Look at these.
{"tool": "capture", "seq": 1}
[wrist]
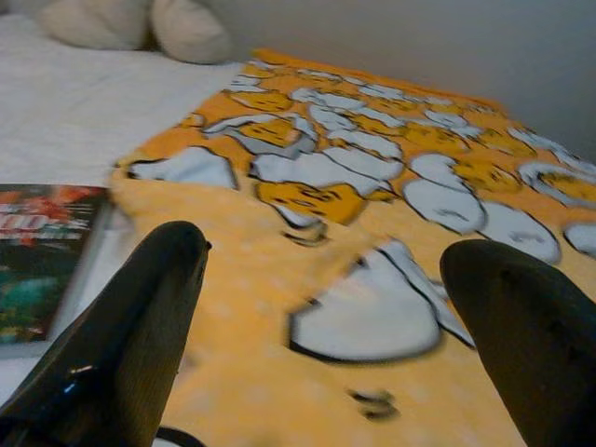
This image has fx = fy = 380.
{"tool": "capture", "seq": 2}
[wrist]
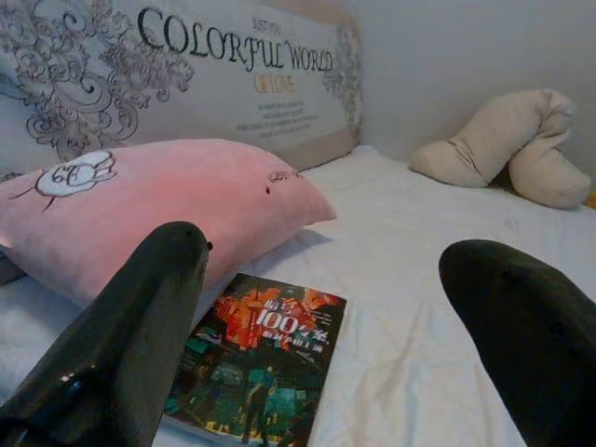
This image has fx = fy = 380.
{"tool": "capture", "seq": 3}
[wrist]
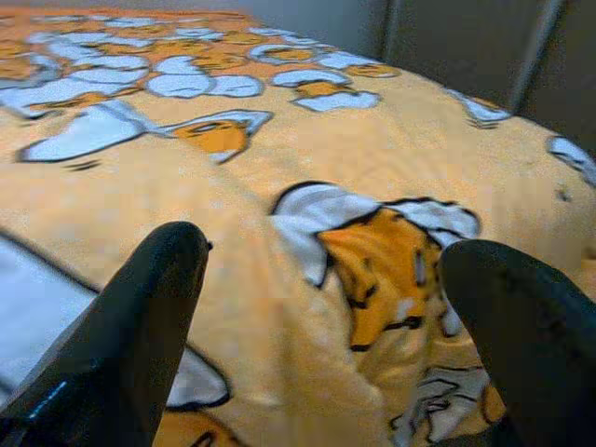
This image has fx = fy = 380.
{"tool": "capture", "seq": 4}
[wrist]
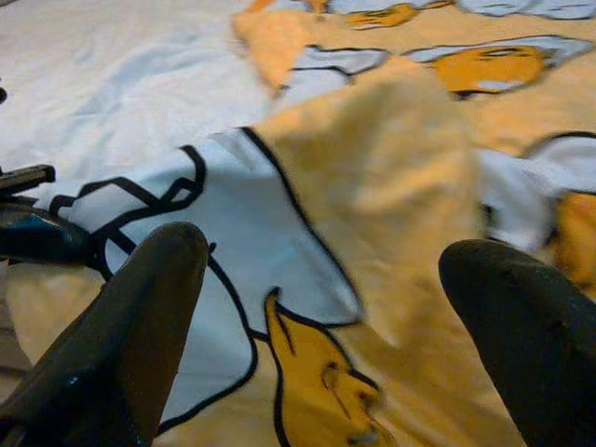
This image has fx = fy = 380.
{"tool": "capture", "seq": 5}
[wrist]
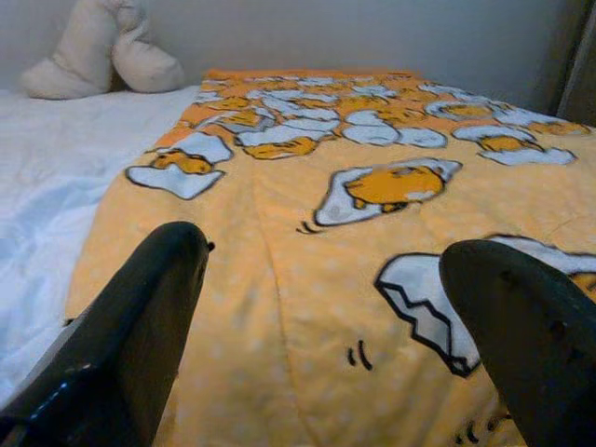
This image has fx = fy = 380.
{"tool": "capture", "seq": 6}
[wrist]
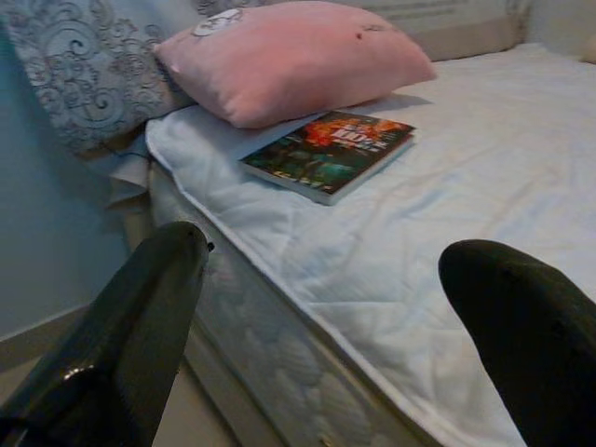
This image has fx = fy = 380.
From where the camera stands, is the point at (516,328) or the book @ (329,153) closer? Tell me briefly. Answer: Closer: the point at (516,328)
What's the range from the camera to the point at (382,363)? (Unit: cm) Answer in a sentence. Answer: I'd estimate 28.6 centimeters.
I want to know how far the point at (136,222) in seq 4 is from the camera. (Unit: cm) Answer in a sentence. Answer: It's roughly 20.1 centimeters from the lens.
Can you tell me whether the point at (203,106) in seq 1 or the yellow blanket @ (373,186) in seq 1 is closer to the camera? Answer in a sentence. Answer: The yellow blanket @ (373,186) in seq 1 is closest.
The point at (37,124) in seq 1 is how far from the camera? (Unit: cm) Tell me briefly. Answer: Maybe 52.3 centimeters.
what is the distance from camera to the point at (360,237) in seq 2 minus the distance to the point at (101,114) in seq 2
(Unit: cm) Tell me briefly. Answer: 15.8 centimeters farther.
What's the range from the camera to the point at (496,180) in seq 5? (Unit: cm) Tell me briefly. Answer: 50.8 centimeters.
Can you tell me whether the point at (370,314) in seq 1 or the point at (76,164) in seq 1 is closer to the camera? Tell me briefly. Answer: The point at (370,314) in seq 1, I think.
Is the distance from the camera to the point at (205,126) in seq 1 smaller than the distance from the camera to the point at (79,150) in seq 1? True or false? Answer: False
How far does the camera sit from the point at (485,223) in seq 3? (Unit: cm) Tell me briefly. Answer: 39.7 centimeters or so.
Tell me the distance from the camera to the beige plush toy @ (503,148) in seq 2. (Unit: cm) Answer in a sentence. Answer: The depth is 107.9 centimeters.
